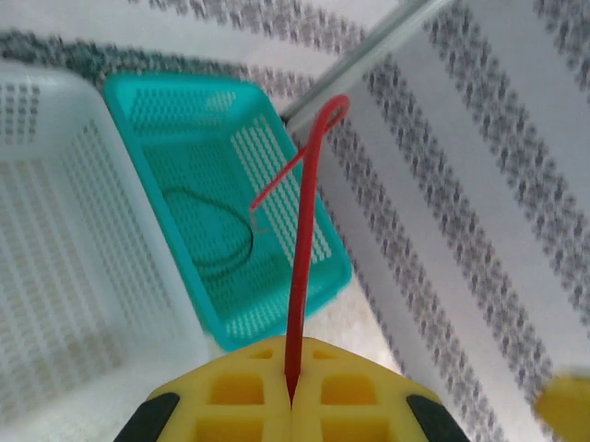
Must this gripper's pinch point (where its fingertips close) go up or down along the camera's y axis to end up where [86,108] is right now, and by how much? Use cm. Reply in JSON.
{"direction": "up", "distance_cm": 15.7}

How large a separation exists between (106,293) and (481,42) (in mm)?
641

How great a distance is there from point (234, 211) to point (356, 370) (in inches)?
20.44

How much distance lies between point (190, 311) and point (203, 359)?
4.8 cm

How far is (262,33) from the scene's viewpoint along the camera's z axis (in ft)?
1.72

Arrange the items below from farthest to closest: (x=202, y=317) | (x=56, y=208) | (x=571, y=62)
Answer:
1. (x=571, y=62)
2. (x=56, y=208)
3. (x=202, y=317)

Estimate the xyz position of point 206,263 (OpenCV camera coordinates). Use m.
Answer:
(-0.116, 0.056, 0.509)

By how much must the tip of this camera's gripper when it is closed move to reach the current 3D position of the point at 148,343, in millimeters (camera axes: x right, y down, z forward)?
(-150, 93, 292)

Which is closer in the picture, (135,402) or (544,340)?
(135,402)

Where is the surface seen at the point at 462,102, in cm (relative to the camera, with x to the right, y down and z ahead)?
(28.8, -20.2, 59.8)

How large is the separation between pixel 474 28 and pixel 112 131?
0.55 m

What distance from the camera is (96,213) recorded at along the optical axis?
1.313 ft

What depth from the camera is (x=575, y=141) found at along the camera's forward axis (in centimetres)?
51.2

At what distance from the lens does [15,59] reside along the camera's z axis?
1.259 feet

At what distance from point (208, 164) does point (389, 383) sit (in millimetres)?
550

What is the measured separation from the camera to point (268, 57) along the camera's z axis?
1.920ft

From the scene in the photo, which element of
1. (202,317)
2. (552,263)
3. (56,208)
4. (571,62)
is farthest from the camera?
(552,263)

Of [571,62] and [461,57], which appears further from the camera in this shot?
[461,57]

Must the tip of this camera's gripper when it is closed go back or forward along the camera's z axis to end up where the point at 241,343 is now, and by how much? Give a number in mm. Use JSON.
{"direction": "forward", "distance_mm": 295}

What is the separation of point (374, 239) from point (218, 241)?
1.192ft

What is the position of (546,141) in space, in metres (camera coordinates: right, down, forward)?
(0.384, -0.124, 0.535)

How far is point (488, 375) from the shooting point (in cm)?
66.5

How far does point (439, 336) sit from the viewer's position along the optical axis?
0.71 m

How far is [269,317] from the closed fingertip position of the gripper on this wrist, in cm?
43.8

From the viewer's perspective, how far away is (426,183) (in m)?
0.67

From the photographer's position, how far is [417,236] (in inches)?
27.56

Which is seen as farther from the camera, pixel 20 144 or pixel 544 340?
pixel 544 340
